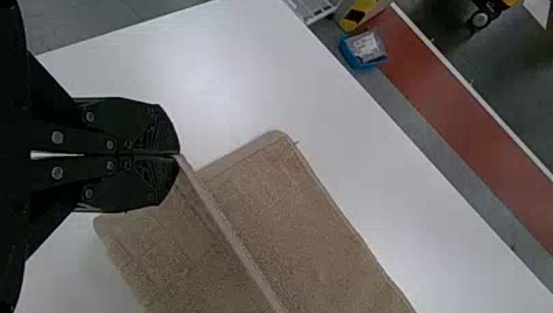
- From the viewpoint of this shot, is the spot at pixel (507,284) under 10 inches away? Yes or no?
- no
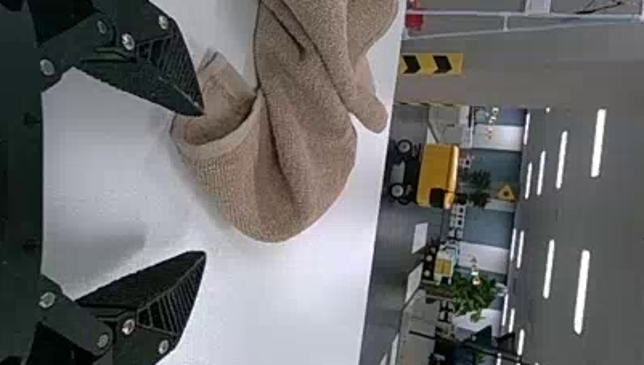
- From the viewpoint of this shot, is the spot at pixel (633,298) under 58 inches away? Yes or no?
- no
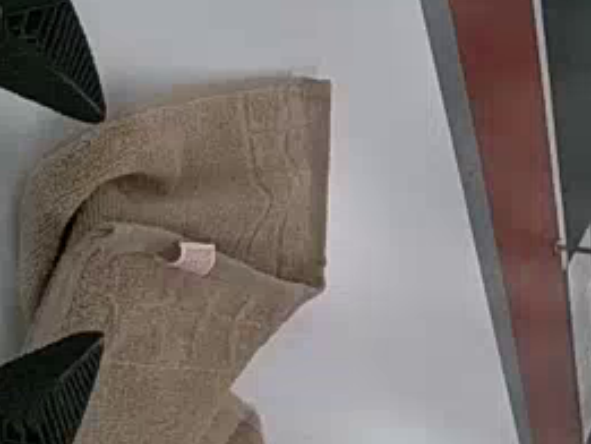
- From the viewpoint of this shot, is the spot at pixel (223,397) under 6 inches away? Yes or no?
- no
